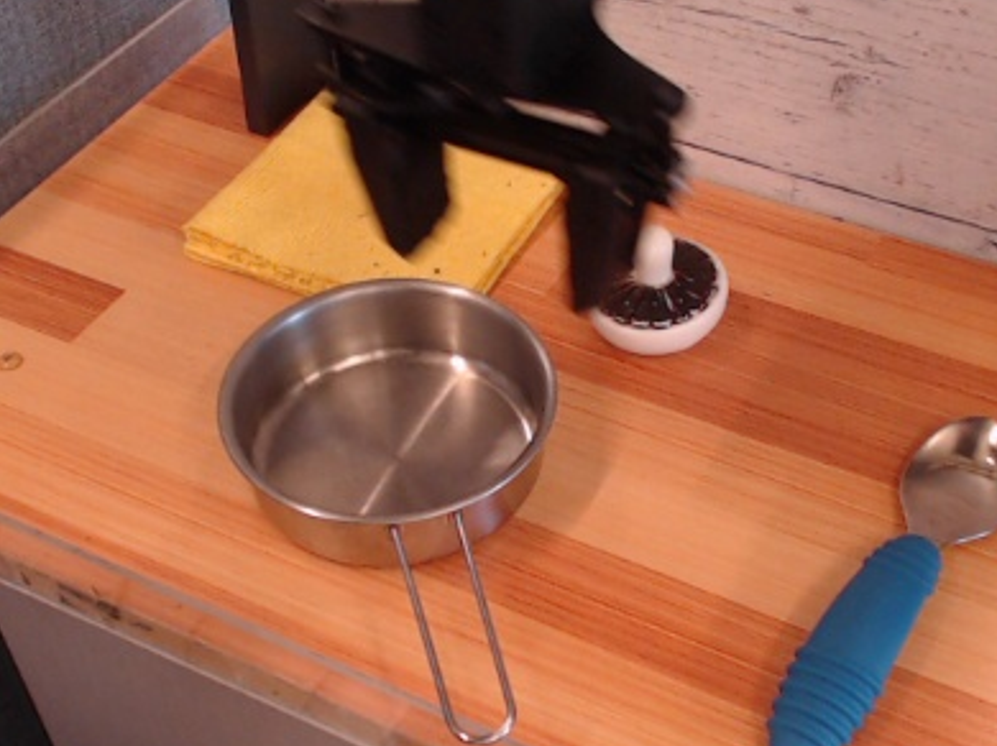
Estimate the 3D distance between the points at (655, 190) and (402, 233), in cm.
8.2
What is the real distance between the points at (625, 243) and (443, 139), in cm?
5.6
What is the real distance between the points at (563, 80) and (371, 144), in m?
0.060
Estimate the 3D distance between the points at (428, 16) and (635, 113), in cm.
5.5
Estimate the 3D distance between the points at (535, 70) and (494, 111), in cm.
2.5
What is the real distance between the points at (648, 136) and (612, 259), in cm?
3.6
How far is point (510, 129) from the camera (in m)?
0.394
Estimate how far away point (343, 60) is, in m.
0.408
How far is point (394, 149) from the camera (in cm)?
41.1
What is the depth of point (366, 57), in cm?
40.6
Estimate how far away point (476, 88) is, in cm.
37.7
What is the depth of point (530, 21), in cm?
36.7
